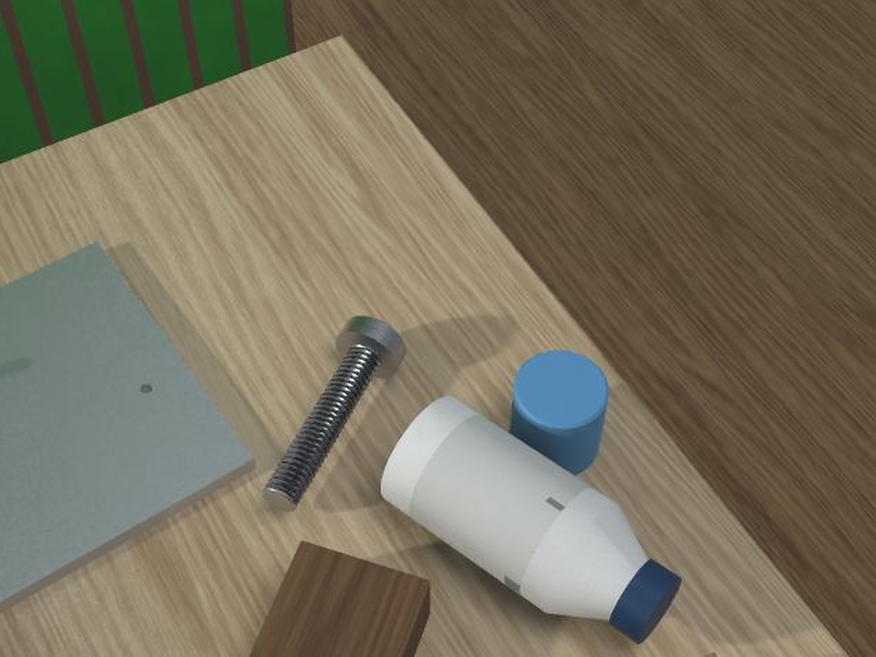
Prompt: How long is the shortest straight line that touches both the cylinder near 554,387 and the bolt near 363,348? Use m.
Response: 0.055

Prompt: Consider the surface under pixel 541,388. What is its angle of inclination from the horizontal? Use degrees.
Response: 0

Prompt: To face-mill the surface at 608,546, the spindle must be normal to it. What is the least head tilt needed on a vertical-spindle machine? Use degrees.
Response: 28

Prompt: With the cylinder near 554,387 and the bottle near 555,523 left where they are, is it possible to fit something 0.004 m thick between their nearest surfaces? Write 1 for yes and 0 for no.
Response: 1

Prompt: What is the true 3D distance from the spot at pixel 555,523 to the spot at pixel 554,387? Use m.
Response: 0.069

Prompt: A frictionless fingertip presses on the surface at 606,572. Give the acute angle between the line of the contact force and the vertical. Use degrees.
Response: 36

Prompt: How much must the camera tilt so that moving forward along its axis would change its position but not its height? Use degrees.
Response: 53

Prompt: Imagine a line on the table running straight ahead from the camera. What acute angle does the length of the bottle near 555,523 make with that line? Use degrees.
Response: 52

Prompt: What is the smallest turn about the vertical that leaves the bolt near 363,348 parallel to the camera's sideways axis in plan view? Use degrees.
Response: 66

